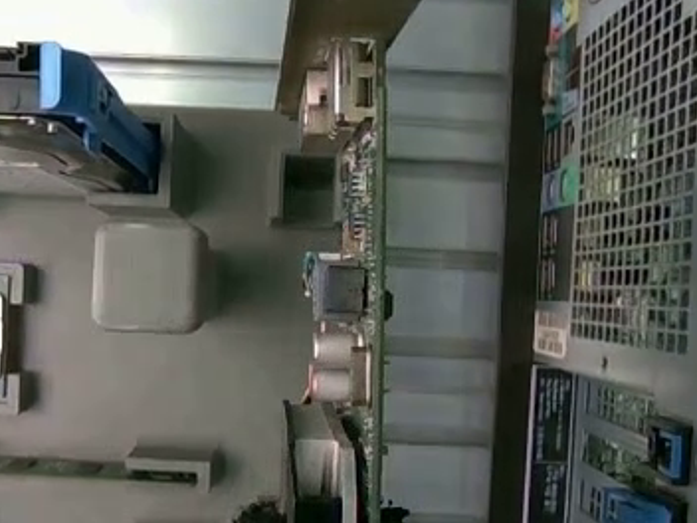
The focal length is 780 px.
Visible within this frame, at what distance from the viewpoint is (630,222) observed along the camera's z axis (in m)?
0.26

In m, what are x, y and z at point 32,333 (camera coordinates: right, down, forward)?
(-0.140, 0.032, 0.334)

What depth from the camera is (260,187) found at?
13.55 inches

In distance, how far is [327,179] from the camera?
31.9 cm

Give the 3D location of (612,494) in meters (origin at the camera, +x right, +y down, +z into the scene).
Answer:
(0.077, 0.069, 0.232)

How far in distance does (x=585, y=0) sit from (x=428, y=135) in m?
0.08

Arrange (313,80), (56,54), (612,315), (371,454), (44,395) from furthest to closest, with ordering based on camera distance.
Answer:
1. (44,395)
2. (612,315)
3. (56,54)
4. (313,80)
5. (371,454)

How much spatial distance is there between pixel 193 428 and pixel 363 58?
0.771ft

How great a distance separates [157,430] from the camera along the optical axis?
33.7cm

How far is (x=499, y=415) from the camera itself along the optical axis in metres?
0.34

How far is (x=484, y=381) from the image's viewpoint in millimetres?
353

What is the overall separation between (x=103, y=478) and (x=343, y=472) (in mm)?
209

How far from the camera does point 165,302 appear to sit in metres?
0.20

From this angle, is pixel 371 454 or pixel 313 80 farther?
pixel 313 80

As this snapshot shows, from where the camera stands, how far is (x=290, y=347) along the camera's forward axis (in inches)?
13.50

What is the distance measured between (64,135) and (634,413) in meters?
0.19

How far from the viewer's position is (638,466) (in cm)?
25.6

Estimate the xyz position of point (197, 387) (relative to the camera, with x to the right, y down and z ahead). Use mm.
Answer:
(-67, 56, 339)

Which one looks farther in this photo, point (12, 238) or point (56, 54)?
point (12, 238)

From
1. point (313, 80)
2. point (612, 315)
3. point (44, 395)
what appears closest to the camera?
point (313, 80)

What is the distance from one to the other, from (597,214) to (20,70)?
194 millimetres

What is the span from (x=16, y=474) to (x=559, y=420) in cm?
22.8

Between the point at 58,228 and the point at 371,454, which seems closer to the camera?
the point at 371,454
